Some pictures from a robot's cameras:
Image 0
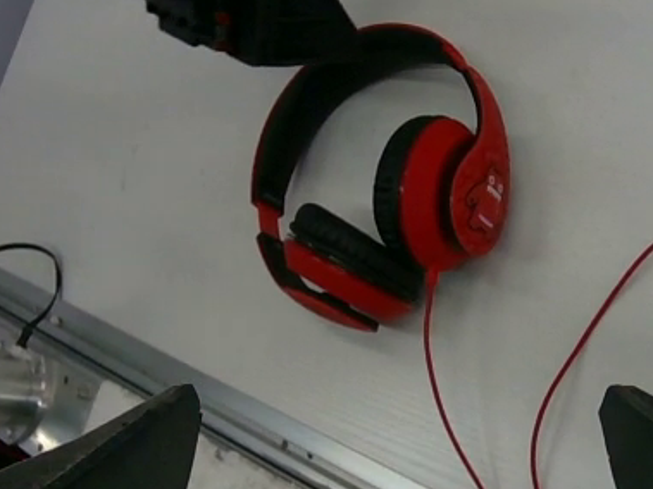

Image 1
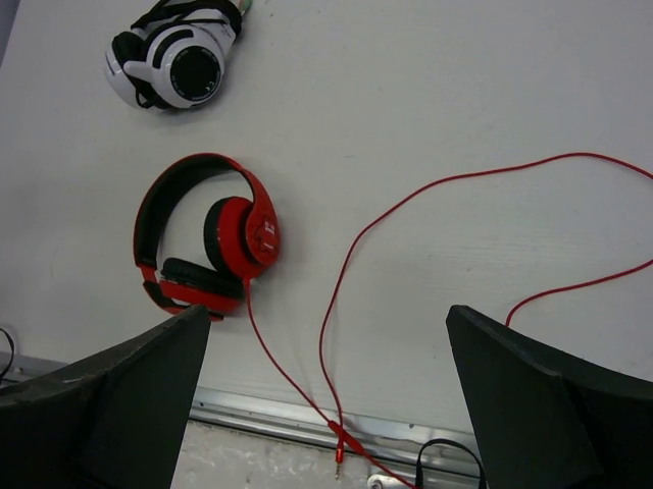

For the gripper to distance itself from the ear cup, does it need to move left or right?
Right
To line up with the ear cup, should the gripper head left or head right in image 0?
Right
